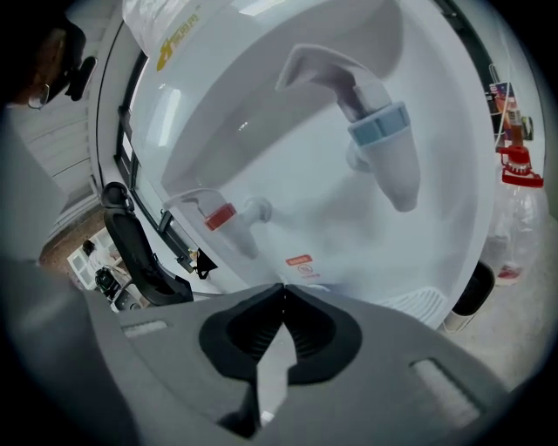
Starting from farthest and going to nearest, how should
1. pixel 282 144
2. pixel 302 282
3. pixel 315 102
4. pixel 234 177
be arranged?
pixel 302 282 > pixel 234 177 > pixel 282 144 > pixel 315 102

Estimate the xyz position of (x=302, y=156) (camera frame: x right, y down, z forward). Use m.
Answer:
(0.015, -0.049, 0.093)

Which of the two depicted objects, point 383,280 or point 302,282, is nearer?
point 383,280

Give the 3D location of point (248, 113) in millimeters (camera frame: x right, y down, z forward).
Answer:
(-24, -76, 76)

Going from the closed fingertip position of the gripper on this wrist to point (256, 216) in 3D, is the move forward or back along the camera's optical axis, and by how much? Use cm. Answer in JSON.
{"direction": "forward", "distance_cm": 2.4}

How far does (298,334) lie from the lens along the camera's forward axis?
7.7 centimetres

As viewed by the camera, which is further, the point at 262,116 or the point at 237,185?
the point at 237,185

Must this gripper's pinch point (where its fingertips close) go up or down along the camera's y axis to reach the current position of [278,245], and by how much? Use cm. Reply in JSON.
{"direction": "up", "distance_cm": 2.5}

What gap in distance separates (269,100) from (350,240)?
131 mm

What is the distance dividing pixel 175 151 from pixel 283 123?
9.2 centimetres

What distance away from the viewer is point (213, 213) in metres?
0.088

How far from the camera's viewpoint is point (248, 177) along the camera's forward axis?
11.7 cm

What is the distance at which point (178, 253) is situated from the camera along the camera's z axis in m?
1.733

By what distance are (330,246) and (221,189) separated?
0.129 meters

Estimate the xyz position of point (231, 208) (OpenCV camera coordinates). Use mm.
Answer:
(-37, -9, 93)

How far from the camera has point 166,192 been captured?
12.1 cm

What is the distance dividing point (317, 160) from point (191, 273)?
1701mm

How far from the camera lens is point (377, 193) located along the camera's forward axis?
8.7 centimetres

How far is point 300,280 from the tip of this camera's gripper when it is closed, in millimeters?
78

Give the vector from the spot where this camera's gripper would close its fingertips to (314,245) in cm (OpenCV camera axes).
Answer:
(4.0, -2.8, 2.8)

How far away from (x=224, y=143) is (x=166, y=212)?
172.6cm

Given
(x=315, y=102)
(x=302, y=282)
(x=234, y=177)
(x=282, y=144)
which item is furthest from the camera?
(x=302, y=282)

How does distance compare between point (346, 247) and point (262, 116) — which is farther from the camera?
point (346, 247)

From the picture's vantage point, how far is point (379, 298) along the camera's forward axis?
136mm

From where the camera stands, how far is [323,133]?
0.259 ft

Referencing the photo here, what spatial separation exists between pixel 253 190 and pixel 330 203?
7.2cm

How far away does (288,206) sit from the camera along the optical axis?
12.2 cm
